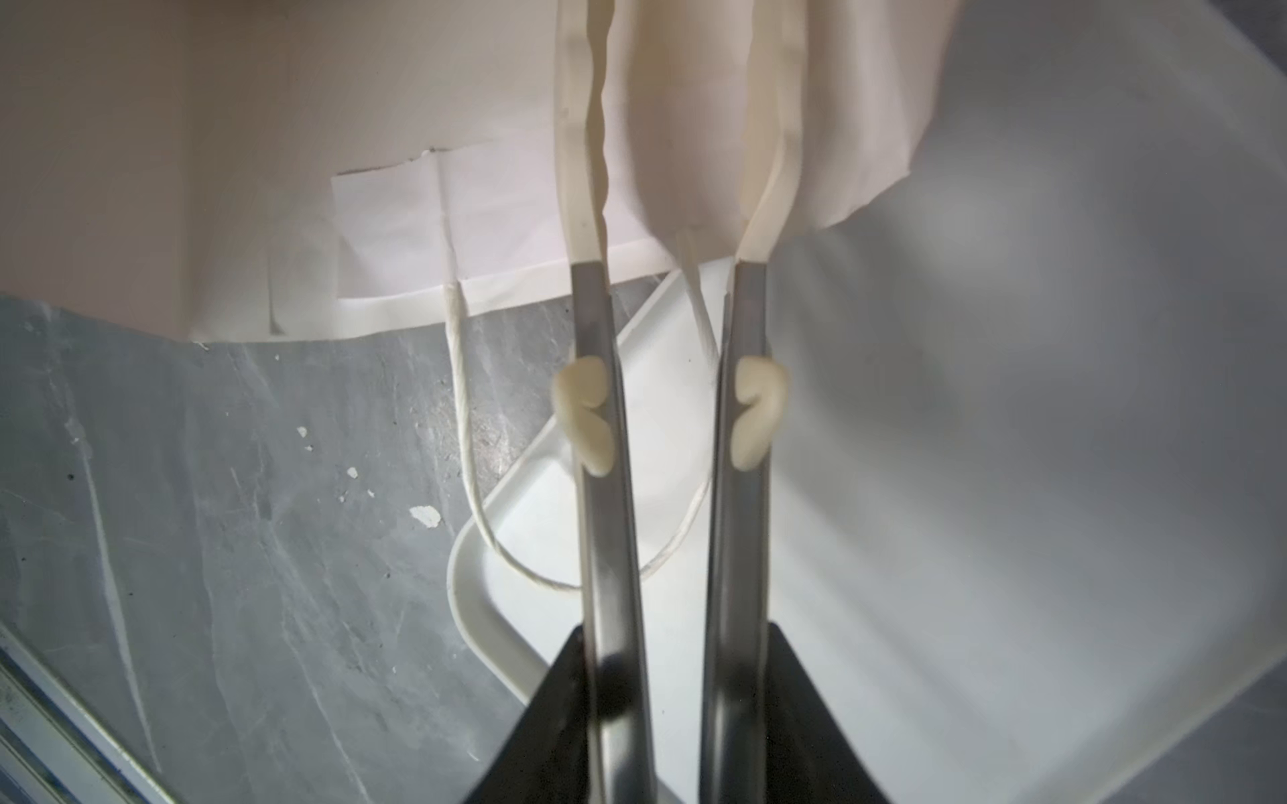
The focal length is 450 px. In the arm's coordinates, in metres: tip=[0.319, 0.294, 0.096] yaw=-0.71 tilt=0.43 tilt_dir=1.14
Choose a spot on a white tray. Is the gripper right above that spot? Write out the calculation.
White tray: at (1029, 601)
Going straight down, the gripper lands at: (668, 645)
Error right in the picture ≈ 0.119 m
Error up in the picture ≈ -0.025 m (measured parallel to the ground, though from here the point appears above the landing spot)
Picture right, in the arm's axes = (cos(yaw), sin(yaw)) = (cos(-0.71), sin(-0.71)) = (0.758, -0.652)
Picture up, in the arm's axes = (-sin(yaw), cos(yaw)) = (0.652, 0.758)
Move = error right × picture right + error up × picture up = 0.119 × (0.758, -0.652) + (-0.025) × (0.652, 0.758) = (0.074, -0.097) m
New position = tip + move = (0.319, 0.294) + (0.074, -0.097) = (0.393, 0.197) m
Distance to move = √(0.074² + (-0.097)²) = 0.122 m
Lined up (within 0.02 m)? 0.122 ≥ 0.02, so no
